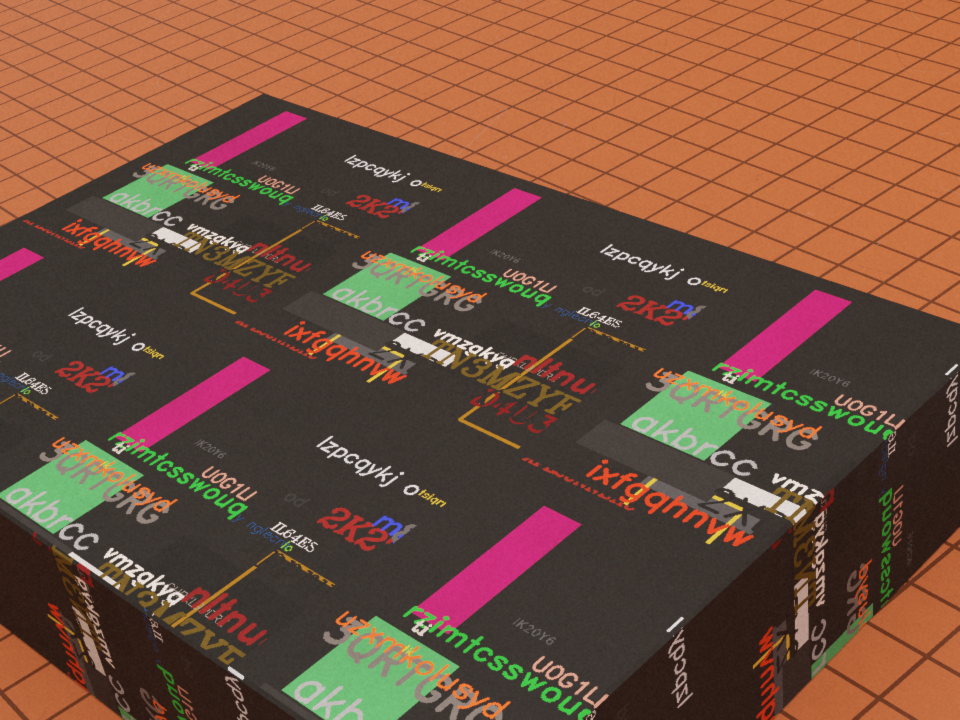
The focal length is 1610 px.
Give me the depth of the surface at (753, 608). Measure in cm. Roughly is fine. -> 34
Distance from the surface at (368, 115) to the surface at (747, 287) (cm)? Roughly is fine. -> 28
Is the surface at (0, 620) nearer to the camera than the surface at (368, 115), or the other way round? -> surface at (0, 620)
What distance is the surface at (463, 197) from the camera at (cm)? Roughly is fine. -> 48
